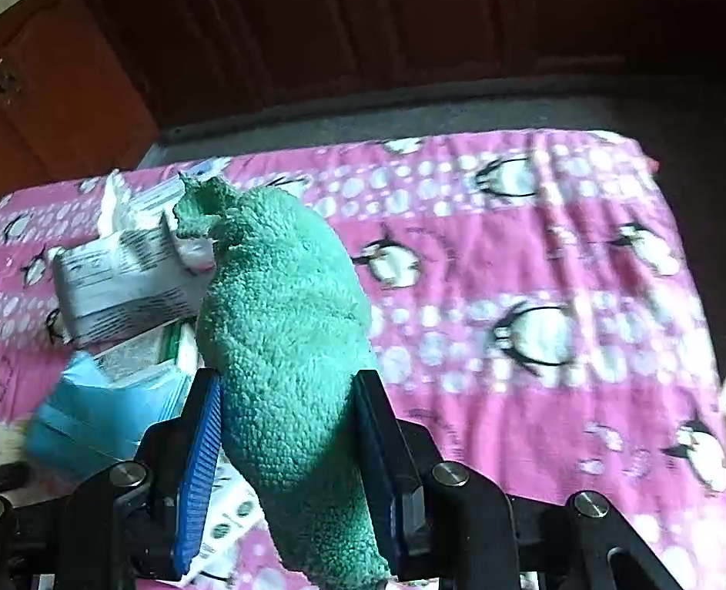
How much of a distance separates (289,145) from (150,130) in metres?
0.506

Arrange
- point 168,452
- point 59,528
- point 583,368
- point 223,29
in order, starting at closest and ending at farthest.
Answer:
point 59,528 < point 168,452 < point 583,368 < point 223,29

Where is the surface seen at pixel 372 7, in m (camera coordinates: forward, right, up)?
(1.071, 0.052, 0.736)

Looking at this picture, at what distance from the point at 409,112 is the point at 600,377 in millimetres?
1221

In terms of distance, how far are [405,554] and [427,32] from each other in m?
1.291

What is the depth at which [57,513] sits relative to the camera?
0.206 feet

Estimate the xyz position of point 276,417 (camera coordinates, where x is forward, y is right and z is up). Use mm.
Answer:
(112, -21, -30)

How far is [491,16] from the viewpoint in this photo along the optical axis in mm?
1059

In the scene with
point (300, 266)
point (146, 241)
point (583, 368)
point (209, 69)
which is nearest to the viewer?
point (300, 266)

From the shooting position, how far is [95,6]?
1.053 meters

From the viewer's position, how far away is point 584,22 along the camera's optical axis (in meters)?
1.020

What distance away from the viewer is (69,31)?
0.997 metres

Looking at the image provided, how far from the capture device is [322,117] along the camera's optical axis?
1382mm

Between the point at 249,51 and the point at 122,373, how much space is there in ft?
3.948

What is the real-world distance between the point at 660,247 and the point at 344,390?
0.890ft

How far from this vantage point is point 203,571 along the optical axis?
0.219 m

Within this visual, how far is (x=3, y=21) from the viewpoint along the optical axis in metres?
0.775

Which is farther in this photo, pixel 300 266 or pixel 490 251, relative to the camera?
pixel 490 251

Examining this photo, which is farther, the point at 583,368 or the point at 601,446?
the point at 583,368

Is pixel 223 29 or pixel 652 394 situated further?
pixel 223 29

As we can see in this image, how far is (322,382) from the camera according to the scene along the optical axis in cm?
11.9

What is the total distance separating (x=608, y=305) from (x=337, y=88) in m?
1.211

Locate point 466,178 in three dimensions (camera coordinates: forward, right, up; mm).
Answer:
(360, 83, 89)
